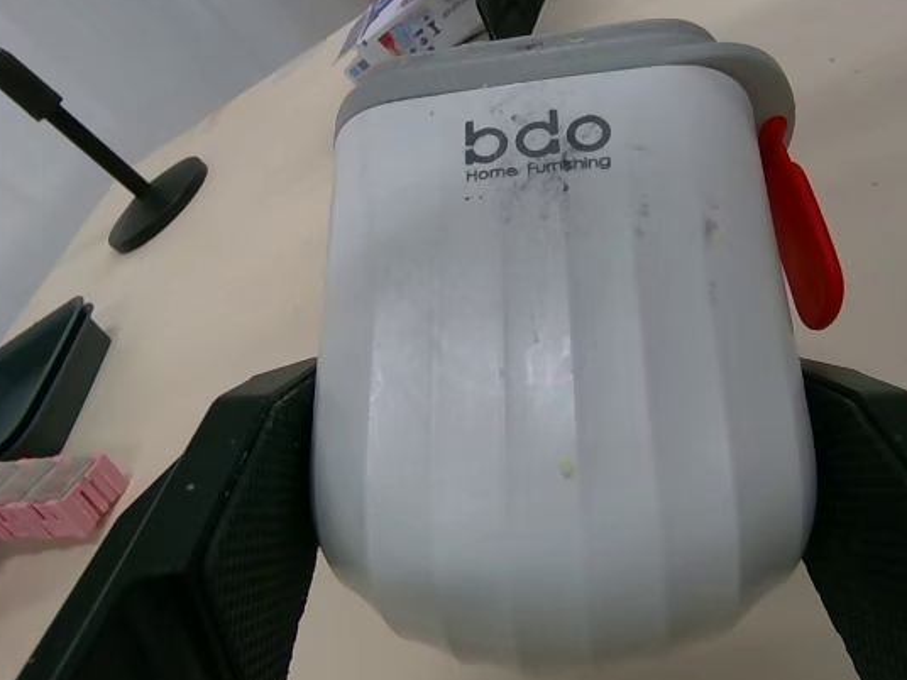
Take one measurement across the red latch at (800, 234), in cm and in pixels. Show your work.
True size ≈ 3.0 cm
Opposite edges: (765, 126), (830, 323)
Size in pixels = √((830 - 765)² + (323 - 126)²) = 207 px
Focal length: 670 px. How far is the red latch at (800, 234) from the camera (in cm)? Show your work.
Distance from the camera = focal length · true size / size in pixels = 670 · 3.0 / 207 = 9.7 cm
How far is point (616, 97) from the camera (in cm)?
8.6
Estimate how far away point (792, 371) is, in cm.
7.5
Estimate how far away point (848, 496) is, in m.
0.075
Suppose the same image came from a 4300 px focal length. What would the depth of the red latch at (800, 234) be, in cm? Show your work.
Distance from the camera = focal length · true size / size in pixels = 4300 · 3.0 / 207 = 62.3 cm
